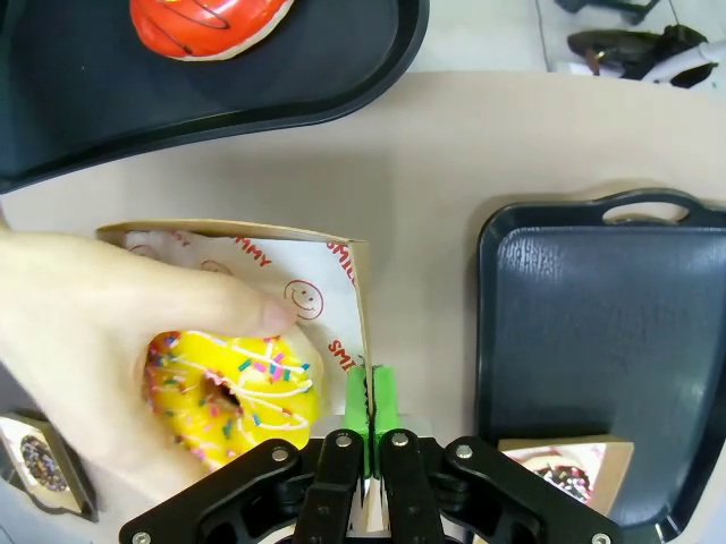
Tell me the distance between the camera and the box near (312, 257). I need it in inches. Use a full sentence.
Answer: By my estimate, the box near (312, 257) is 5.7 in from the camera.
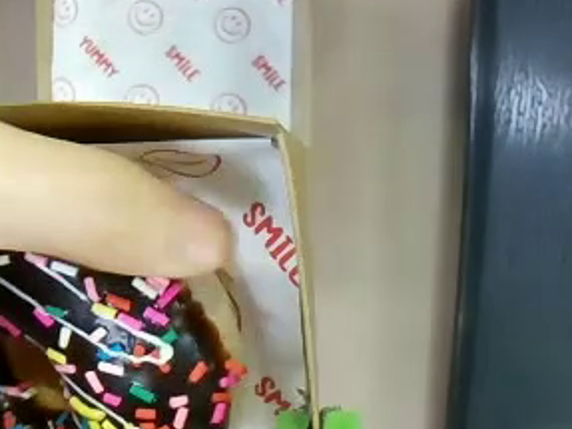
Tell me the distance between the camera and the spot at (491, 278). I need it in inches. Use a full sentence.
Answer: By my estimate, the spot at (491, 278) is 14.9 in from the camera.
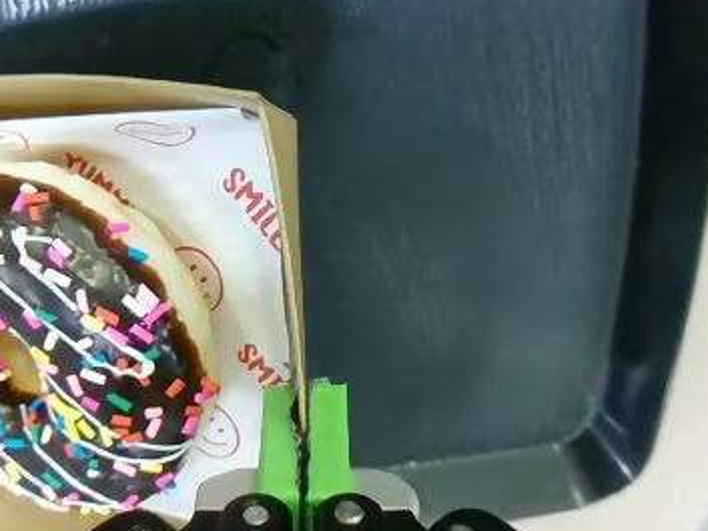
Tell me the distance between the camera and the tray near (448, 37). I need it in inches. Use a full sentence.
Answer: By my estimate, the tray near (448, 37) is 8.7 in from the camera.
